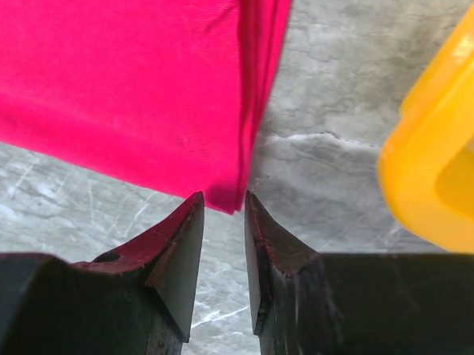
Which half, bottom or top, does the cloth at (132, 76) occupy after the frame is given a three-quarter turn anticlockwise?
top
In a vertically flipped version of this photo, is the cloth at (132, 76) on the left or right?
left
